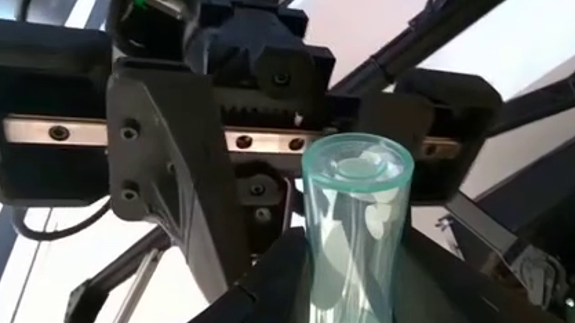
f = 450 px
Would you say the spot at (306, 278) or the spot at (345, 55) is farther from the camera?
a. the spot at (345, 55)
b. the spot at (306, 278)
a.
how far away is the spot at (393, 17) from the camera in this shot
a. 548.9cm
b. 891.4cm
c. 1447.8cm
d. 338.0cm
d.
checking depth order, the spot at (253, 314) or the spot at (372, 218) nearer the camera?
a. the spot at (253, 314)
b. the spot at (372, 218)
a.
What's the straight distance from the spot at (352, 152) over to the spot at (372, 218)?
1.7cm.
From the camera, how far is the spot at (328, 297)?
a. 43.7cm
b. 20.4cm
c. 93.8cm
d. 9.5cm
d.
Guess how far the spot at (352, 152) is from the lens.
a. 2.1cm
b. 9.7cm
c. 1.0cm
d. 4.5cm
b.
How much distance lies between the spot at (253, 314) and the spot at (306, 278), point to point?
2.0cm.
